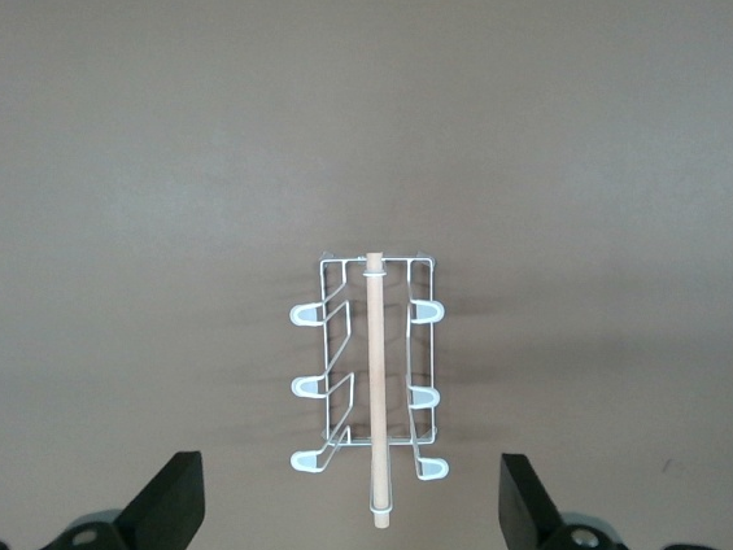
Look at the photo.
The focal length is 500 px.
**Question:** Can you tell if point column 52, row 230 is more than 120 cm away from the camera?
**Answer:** nope

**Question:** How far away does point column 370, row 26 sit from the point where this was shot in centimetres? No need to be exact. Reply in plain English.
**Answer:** 58 cm or so.

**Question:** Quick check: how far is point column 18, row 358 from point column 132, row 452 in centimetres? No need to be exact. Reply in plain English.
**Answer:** Roughly 18 cm.

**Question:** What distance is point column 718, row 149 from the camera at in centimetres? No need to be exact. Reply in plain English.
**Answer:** Estimated at 57 cm.

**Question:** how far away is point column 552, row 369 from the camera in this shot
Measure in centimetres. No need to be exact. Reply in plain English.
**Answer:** Its depth is about 60 cm.

